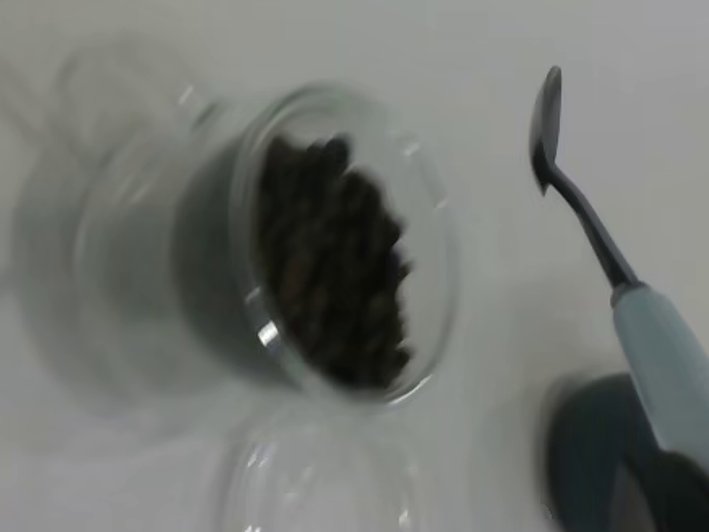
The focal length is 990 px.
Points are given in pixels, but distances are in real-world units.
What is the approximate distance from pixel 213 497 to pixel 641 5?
454mm

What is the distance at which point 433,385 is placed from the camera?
15.90 inches

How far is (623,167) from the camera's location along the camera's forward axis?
573mm

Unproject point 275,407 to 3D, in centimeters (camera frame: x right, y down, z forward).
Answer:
(-2.7, 4.8, 33.5)

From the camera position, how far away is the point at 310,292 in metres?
0.247

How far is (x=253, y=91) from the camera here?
1.168ft

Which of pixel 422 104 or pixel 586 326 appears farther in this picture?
pixel 586 326

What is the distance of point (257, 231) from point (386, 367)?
0.053 m

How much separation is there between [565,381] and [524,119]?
0.131 metres

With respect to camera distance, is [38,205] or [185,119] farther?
[185,119]

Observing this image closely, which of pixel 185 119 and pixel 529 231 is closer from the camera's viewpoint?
pixel 185 119

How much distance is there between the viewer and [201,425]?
12.21 inches

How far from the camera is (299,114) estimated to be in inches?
10.18

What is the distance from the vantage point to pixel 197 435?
12.12 inches

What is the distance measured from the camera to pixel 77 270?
0.286m

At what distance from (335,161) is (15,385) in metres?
0.105

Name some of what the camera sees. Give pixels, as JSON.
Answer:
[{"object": "spoon", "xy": [672, 367]}]

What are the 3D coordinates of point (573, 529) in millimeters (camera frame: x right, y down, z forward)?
(98, 119, 447)
